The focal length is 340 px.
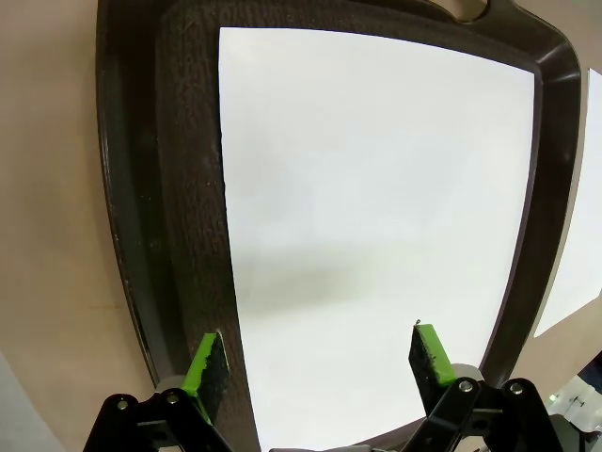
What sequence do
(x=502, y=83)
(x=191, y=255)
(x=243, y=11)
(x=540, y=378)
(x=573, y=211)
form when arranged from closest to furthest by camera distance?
1. (x=243, y=11)
2. (x=191, y=255)
3. (x=502, y=83)
4. (x=573, y=211)
5. (x=540, y=378)

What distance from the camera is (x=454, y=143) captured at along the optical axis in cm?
17.9

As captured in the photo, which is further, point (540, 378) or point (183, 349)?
point (540, 378)

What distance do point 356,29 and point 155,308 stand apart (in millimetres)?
165

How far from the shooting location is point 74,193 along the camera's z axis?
131 millimetres

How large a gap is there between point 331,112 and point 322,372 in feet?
0.516

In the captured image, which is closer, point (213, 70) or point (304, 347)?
point (213, 70)

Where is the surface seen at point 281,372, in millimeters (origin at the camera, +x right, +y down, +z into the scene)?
(-11, 87, 196)

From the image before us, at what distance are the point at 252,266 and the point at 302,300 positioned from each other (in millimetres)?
36

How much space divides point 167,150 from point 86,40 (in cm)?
6.6

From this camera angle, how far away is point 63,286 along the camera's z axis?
0.141m

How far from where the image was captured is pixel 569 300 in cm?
32.4

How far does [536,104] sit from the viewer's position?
19.2 centimetres

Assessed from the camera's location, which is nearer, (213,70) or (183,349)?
(213,70)

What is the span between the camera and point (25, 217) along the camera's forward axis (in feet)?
0.410

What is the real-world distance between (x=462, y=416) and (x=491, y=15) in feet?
0.664

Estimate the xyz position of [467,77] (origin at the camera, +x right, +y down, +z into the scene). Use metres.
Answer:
(0.097, -0.089, 0.167)

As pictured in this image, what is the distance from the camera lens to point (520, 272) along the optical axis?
241mm

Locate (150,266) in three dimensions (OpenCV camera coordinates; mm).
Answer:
(-69, 17, 146)

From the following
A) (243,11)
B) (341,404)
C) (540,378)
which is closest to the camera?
(243,11)

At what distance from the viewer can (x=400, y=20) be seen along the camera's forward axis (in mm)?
145

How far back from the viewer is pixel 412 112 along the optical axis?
0.538 ft
